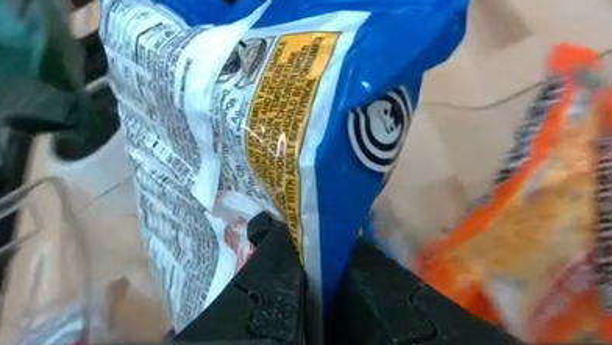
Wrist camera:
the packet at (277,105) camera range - 3.4 inches
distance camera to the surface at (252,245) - 4.2 inches
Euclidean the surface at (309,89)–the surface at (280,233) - 1.2 inches
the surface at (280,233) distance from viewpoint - 3.8 inches
